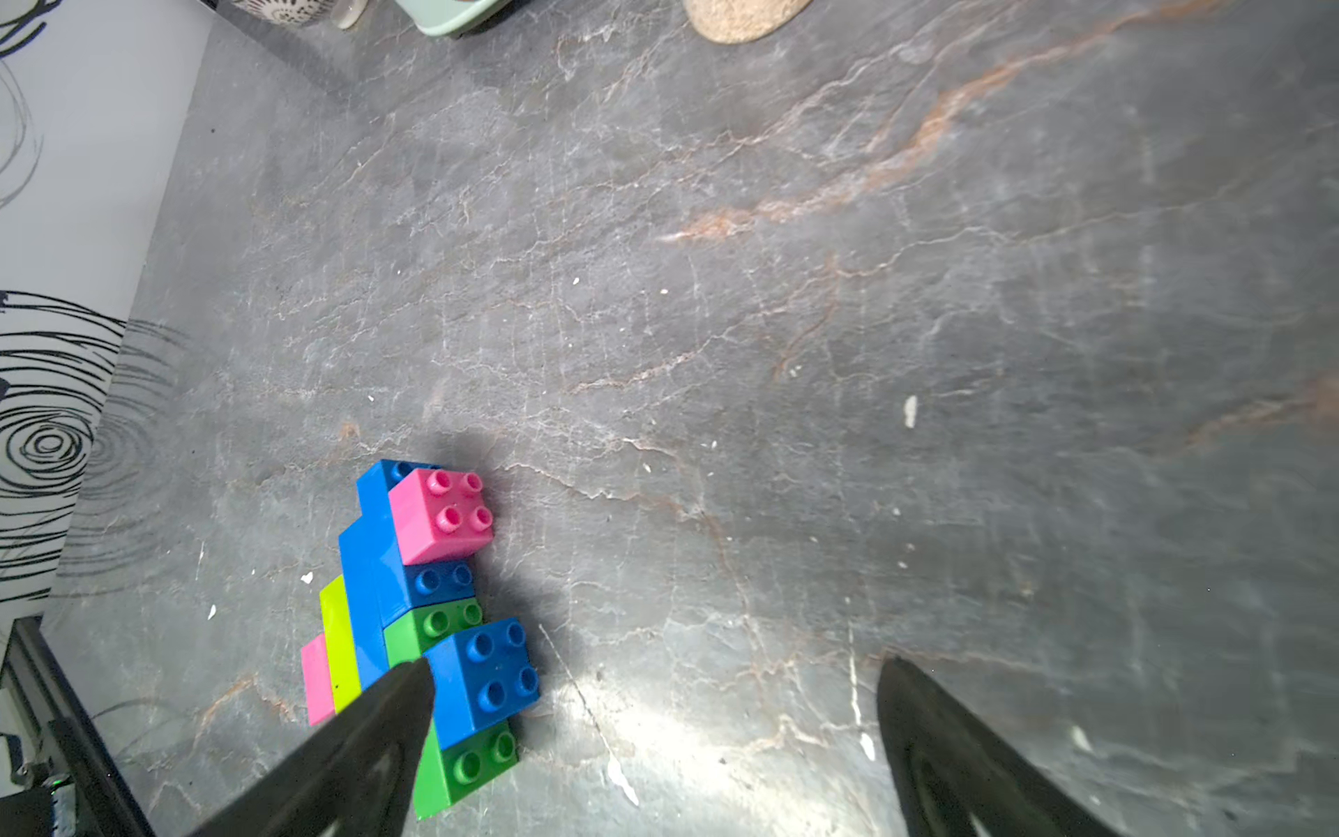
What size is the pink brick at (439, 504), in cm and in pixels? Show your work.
Real span ≈ 3.5 cm
Opposite edges: (434, 470), (449, 558)
Span in pixels = √((449 - 434)² + (558 - 470)²) = 89 px
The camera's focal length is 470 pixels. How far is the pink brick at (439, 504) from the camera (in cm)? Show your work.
Depth = focal length × real span / span in pixels = 470 × 3.5 / 89 = 18.5 cm
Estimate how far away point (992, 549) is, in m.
0.126
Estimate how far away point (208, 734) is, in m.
0.298
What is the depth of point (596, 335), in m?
0.201
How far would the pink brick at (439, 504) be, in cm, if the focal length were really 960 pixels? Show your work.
Depth = focal length × real span / span in pixels = 960 × 3.5 / 89 = 37.8 cm
